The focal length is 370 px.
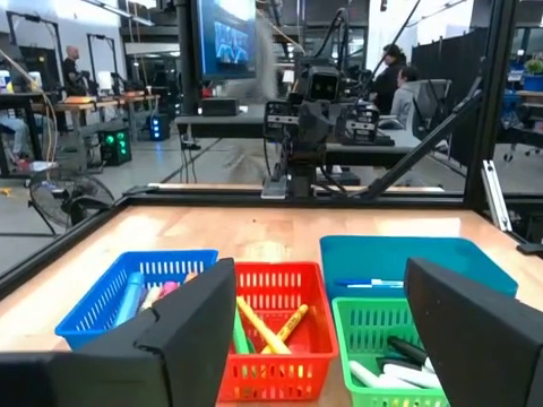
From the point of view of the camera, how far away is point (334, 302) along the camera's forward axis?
0.33 metres

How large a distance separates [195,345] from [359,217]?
0.66m

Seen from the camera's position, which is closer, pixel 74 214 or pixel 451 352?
pixel 451 352

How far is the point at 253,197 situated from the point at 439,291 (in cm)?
69.4

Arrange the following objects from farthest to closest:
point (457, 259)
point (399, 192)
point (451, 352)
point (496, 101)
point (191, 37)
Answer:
point (191, 37) → point (399, 192) → point (496, 101) → point (457, 259) → point (451, 352)

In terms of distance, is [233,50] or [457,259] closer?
[457,259]

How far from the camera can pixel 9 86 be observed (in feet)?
12.29

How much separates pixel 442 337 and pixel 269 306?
13.19 inches

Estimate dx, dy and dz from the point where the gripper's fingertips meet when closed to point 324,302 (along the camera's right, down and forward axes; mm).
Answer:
(34, 69, 219)

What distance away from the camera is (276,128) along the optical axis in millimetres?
579

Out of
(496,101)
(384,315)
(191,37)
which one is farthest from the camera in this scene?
(191,37)

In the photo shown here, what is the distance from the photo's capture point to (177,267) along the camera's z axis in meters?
0.42

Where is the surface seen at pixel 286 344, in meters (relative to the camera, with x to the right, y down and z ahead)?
(0.015, 0.140, 0.361)

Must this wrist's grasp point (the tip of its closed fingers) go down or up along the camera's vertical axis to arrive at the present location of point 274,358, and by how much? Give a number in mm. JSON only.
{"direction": "down", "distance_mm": 95}

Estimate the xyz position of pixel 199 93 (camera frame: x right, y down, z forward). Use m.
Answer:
(-0.221, -0.341, 1.143)

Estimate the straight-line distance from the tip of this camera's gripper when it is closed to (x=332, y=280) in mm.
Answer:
364

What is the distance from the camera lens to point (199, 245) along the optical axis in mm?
580

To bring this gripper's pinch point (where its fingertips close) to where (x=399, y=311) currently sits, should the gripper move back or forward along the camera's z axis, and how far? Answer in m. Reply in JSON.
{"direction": "forward", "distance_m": 0.230}

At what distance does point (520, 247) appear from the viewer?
0.55 meters

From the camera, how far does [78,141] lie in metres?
4.00

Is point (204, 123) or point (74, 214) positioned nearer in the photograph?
point (74, 214)

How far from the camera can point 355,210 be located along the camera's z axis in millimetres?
740

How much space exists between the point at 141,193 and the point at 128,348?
79.1 cm

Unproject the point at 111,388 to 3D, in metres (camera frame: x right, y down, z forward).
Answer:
(-0.020, 0.023, 0.046)

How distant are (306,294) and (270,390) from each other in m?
0.13

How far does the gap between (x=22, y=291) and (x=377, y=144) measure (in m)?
0.91

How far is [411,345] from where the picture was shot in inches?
12.67
